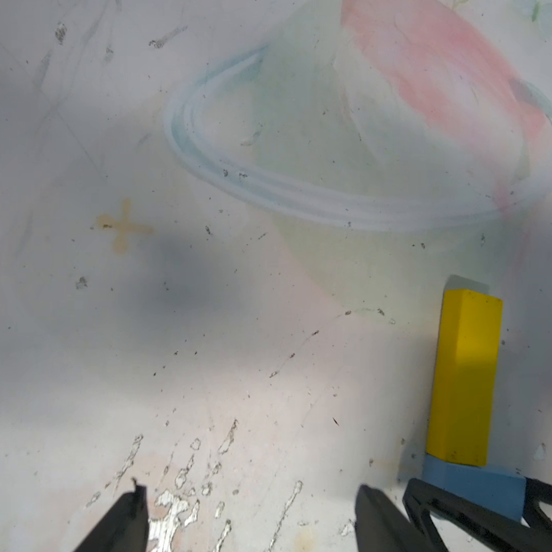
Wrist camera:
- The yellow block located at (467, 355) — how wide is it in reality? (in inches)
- 1.3 in
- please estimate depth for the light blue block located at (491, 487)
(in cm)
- 18.8 cm
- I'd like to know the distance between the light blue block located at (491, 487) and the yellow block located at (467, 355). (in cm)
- 6.8 cm
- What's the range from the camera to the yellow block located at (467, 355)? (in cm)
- 19.1 cm
